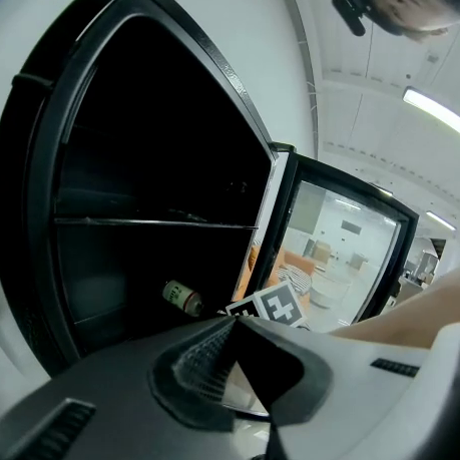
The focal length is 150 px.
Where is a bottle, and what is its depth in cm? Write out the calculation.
Position in the image: (181, 296)
Edge pixels: (164, 287), (202, 309)
Span in pixels = sqrt((202 - 164)^2 + (309 - 287)^2) = 44 px
Real span ≈ 11.5 cm
Depth = focal length * real span / span in pixels = 150 * 11.5 / 44 = 39.2 cm
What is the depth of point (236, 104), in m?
0.139
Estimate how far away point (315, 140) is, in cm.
250.1
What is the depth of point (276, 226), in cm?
31.0
